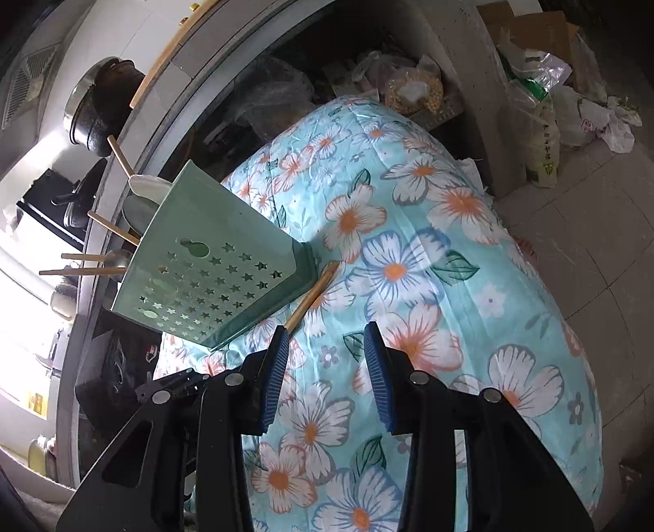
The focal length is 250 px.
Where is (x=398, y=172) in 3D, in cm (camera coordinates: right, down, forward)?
(6.6, -8.7, 20.5)

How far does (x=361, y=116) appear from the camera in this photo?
11.56 inches

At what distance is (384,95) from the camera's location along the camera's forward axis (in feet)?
1.618

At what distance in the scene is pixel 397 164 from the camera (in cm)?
21.3

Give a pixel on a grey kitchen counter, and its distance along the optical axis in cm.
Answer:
(211, 78), 31.1 cm

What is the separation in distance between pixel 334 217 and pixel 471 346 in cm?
16.2

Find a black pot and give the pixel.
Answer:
[102,102]

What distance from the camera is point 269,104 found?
0.449 metres

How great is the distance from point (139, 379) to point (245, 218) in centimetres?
154.3

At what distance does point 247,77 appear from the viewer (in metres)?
0.431

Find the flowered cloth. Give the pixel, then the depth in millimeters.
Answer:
[429,287], 148 millimeters

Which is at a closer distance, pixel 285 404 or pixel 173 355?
pixel 285 404

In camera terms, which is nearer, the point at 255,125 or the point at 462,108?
the point at 462,108

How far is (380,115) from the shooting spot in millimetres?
284

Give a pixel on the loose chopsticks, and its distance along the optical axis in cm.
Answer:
[312,296], 21.4 cm

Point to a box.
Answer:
[543,35]

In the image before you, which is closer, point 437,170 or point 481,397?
point 481,397

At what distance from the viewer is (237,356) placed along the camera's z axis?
245mm

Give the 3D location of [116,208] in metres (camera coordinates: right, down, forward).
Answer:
(-0.489, -0.144, 0.428)

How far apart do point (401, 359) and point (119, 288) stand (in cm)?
24.7

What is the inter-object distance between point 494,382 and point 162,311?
28.8 centimetres

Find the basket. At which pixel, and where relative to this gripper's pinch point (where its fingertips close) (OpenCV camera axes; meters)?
[216,270], offset (-0.091, -0.036, 0.067)

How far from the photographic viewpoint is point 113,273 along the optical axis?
6.95 inches
